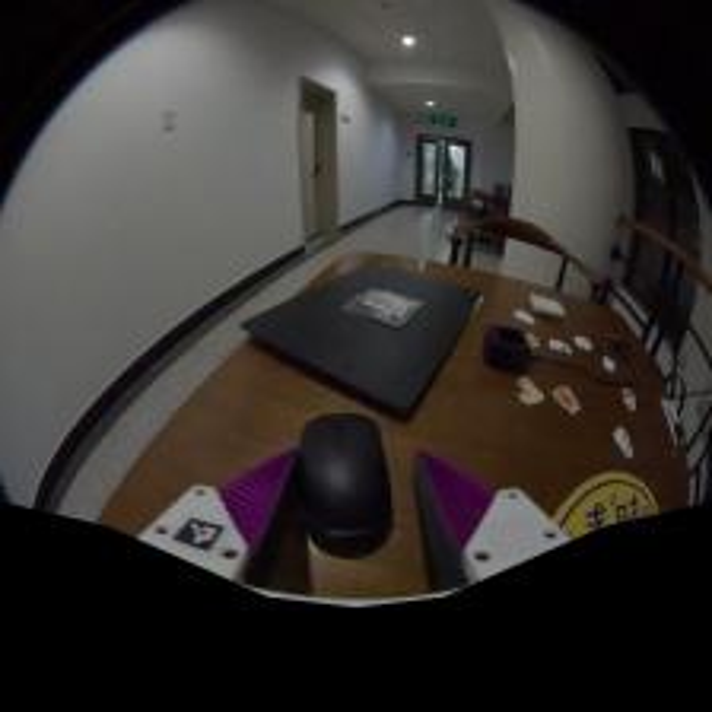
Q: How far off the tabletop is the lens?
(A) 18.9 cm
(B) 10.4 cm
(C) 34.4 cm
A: A
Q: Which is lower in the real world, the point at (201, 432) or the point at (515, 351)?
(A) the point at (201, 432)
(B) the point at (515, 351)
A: A
